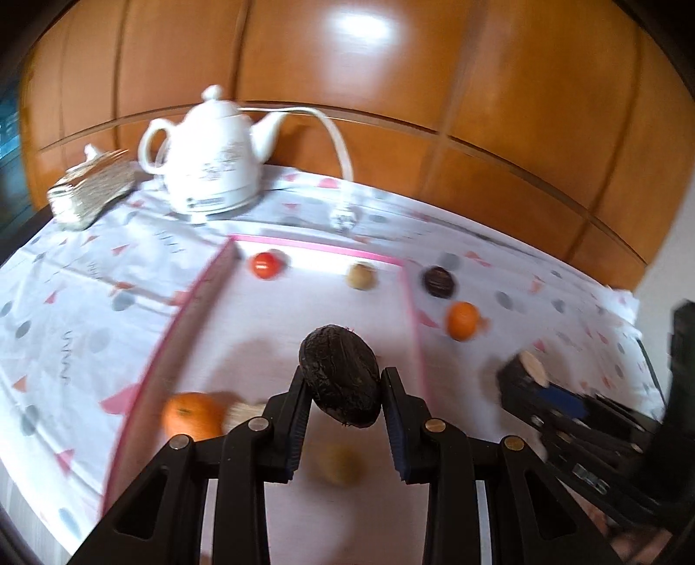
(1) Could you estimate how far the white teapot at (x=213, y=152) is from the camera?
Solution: 10.8 inches.
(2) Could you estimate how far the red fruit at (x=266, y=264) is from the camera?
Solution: 9.8 inches.
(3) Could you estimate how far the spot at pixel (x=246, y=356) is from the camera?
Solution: 7.7 inches.
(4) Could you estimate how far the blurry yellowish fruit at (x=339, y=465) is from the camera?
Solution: 5.2 inches.
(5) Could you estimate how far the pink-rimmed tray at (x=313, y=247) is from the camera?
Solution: 10.8 inches.
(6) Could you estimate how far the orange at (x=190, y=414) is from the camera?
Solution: 4.8 inches.
